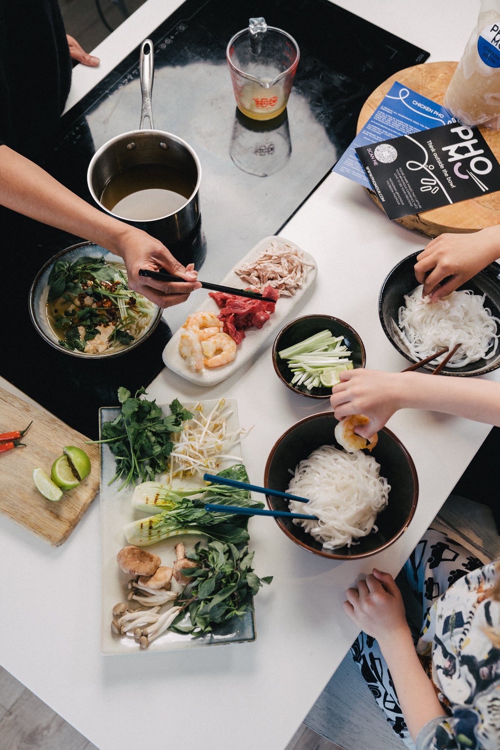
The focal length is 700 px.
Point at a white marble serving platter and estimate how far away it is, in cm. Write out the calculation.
Pixel: (164, 549)
Opposite edges: (115, 407), (158, 650)
Size in pixels = √((158 − 115)² + (650 − 407)²) = 247 px
Real size ≈ 32.5 cm
Distance from the camera = focal length × real size / size in pixels = 700 × 32.5 / 247 = 92.1 cm
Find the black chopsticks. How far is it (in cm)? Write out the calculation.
Pixel: (205, 285)
Opposite edges: (139, 271), (274, 300)
Size in pixels = √((274 − 139)² + (300 − 271)²) = 138 px
Real size ≈ 18.8 cm
Distance from the camera = focal length × real size / size in pixels = 700 × 18.8 / 138 = 95.4 cm
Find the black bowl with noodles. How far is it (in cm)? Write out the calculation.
Pixel: (389, 468)
Opposite edges: (270, 452), (413, 515)
Size in pixels = √((413 − 270)² + (515 − 452)²) = 156 px
Real size ≈ 20.6 cm
Distance from the camera = focal length × real size / size in pixels = 700 × 20.6 / 156 = 92.4 cm
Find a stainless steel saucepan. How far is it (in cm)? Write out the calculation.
Pixel: (149, 154)
Opposite edges: (143, 42), (165, 243)
Size in pixels = √((165 − 143)² + (243 − 42)²) = 202 px
Real size ≈ 31.4 cm
Distance from the camera = focal length × real size / size in pixels = 700 × 31.4 / 202 = 108.8 cm
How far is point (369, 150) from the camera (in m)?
1.183
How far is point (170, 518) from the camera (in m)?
0.930
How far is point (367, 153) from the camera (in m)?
1.180
